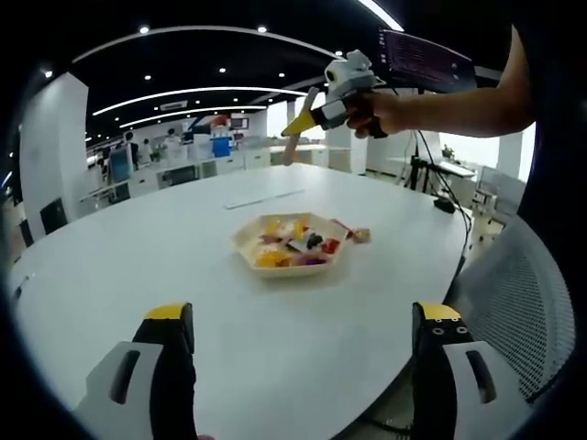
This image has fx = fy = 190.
Please compute the straight-line distance between the hexagonal tray @ (x=246, y=246) and the spot at pixel (x=205, y=160).
223.3 cm
Find the distance between the spot at pixel (x=274, y=71) and the smooth white table @ (x=137, y=266).
513.9 cm
the camera and the smooth white table @ (x=137, y=266) more than 14 cm apart? Reply YES or NO.
YES
Estimate depth: the hexagonal tray @ (x=246, y=246).
37.1 cm
For this image, is the spot at pixel (x=282, y=106) less than 1000 cm away from the camera? Reply YES or NO.
YES
Is the spot at pixel (x=335, y=376) nearer the camera than the spot at pixel (x=296, y=329), or is it the reverse?
the spot at pixel (x=335, y=376)
